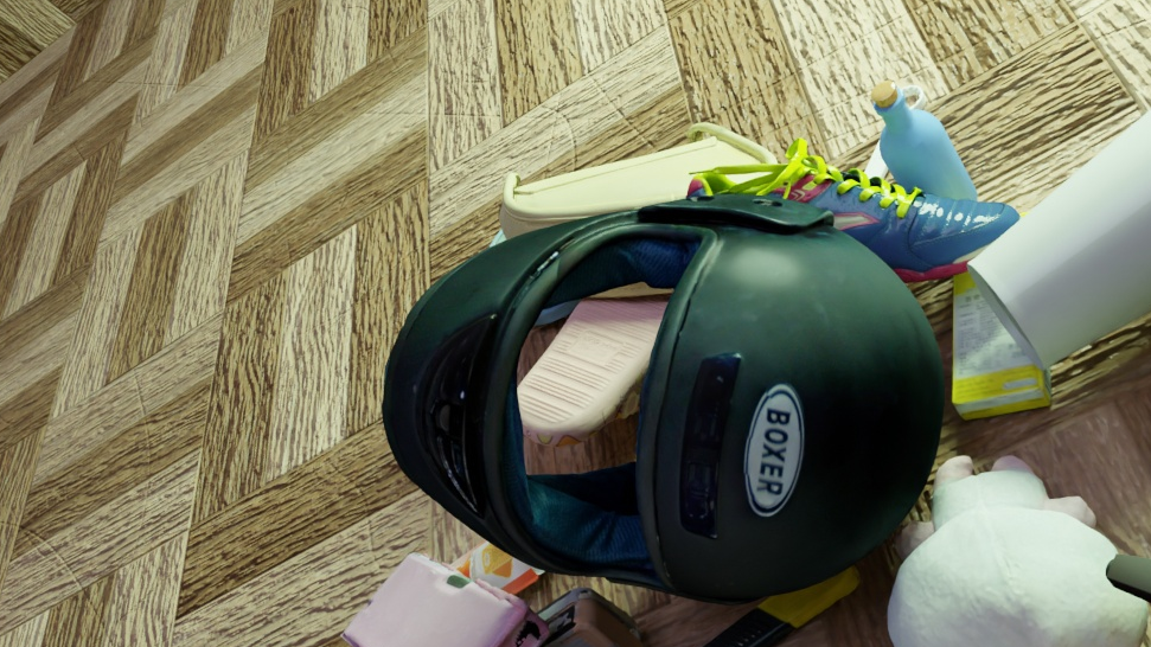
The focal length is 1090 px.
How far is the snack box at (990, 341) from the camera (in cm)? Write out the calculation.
Edges: (967, 269), (992, 416)
True size parallel to the image plane ≈ 10.2 cm
Size in the image = √((992 - 967)² + (416 - 269)²) = 149 px
Depth = focal length · true size / size in the image = 1090 · 10.2 / 149 = 74.6 cm
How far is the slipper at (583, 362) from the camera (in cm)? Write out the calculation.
Edges: (644, 297), (536, 442)
True size parallel to the image plane ≈ 14.7 cm
Size in the image = √((644 - 536)² + (442 - 297)²) = 181 px
Depth = focal length · true size / size in the image = 1090 · 14.7 / 181 = 88.5 cm
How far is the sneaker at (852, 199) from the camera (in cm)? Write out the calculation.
Edges: (701, 171), (972, 256)
True size parallel to the image plane ≈ 19.7 cm
Size in the image = √((972 - 701)² + (256 - 171)²) = 284 px
Depth = focal length · true size / size in the image = 1090 · 19.7 / 284 = 75.6 cm
